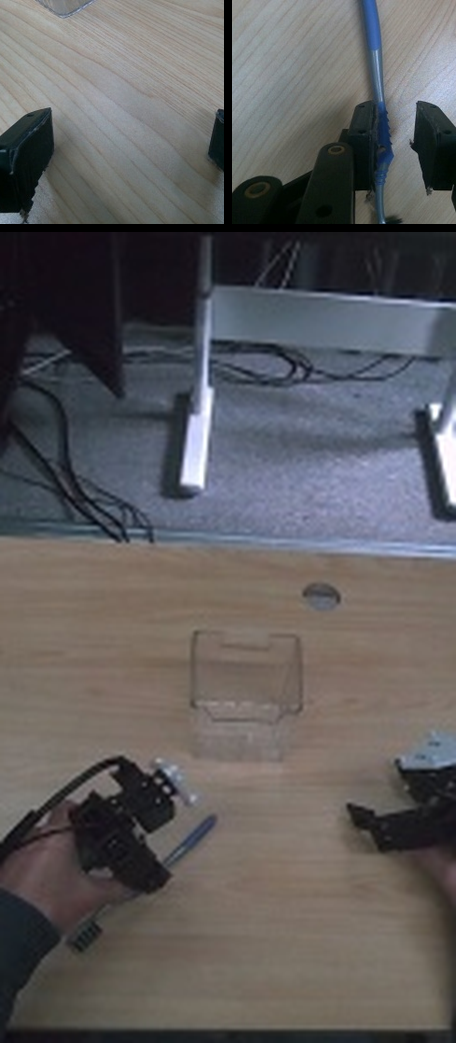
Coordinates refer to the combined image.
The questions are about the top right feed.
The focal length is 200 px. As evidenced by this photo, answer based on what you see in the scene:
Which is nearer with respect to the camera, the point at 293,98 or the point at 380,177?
the point at 380,177

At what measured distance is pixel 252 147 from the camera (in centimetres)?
13.3

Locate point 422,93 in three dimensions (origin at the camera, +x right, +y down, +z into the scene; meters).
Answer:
(0.052, -0.012, 0.127)

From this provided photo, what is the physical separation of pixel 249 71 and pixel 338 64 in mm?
53

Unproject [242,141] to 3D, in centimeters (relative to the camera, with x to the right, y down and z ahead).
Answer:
(-6.0, 1.8, 13.3)

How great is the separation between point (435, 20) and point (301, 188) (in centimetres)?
12.5

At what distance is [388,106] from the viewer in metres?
0.128

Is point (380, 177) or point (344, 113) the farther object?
point (344, 113)

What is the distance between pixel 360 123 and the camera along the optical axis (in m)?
0.081

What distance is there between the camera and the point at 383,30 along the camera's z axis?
0.127 m

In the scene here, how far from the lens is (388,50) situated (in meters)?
0.127

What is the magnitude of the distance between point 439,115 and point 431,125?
0.010m

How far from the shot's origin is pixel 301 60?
0.130 metres

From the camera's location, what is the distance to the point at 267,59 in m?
0.131

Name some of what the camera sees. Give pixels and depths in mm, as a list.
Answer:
- blue toothbrush (380, 70): 124 mm

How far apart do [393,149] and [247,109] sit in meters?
0.093

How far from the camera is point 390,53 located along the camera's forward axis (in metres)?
0.127
